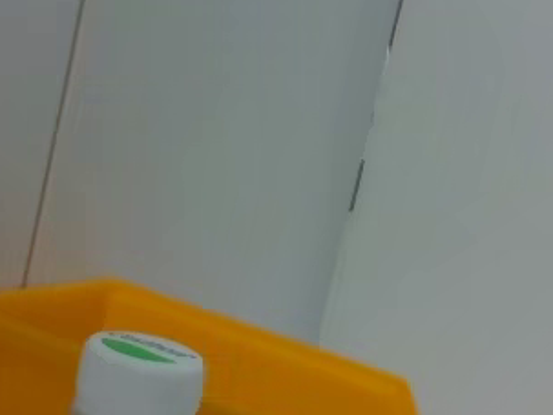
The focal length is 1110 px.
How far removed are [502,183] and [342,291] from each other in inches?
6.25

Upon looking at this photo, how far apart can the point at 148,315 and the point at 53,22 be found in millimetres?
171

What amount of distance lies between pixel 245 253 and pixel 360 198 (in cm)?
17.1

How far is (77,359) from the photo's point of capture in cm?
47.3

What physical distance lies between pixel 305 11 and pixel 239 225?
15.4 centimetres

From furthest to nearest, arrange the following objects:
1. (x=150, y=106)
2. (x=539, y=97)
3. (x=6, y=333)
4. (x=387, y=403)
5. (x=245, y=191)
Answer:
(x=539, y=97), (x=245, y=191), (x=150, y=106), (x=387, y=403), (x=6, y=333)

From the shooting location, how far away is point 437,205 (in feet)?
2.919

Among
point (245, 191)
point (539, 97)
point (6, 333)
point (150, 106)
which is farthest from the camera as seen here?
point (539, 97)

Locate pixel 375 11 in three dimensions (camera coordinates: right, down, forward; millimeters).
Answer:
(76, -151, 862)

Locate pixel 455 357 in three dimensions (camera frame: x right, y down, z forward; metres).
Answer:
(0.139, 0.117, 0.888)

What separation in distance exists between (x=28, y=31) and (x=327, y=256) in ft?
1.448

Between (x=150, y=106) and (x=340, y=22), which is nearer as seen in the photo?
(x=150, y=106)

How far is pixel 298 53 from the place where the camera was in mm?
767

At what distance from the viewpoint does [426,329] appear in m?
0.897

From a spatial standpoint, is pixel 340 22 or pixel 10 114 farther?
pixel 340 22

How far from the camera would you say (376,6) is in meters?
0.862

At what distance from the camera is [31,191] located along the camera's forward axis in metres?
0.547

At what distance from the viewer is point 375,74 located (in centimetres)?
89.6

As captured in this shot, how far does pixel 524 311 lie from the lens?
2.834 ft

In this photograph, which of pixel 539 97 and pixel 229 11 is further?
pixel 539 97

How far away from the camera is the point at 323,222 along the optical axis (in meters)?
0.882

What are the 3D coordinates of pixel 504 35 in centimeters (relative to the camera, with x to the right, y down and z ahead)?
(17.3, -13.1, 86.2)

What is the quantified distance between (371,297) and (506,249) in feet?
0.381
